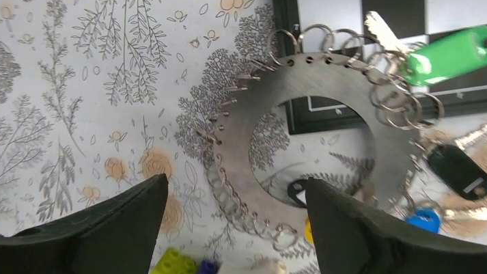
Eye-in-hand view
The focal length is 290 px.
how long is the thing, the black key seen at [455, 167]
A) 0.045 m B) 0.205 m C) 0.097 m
A)
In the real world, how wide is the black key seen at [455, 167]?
0.022 m
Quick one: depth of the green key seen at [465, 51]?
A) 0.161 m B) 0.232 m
A)
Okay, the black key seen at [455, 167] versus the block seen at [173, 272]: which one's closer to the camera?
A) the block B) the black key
B)
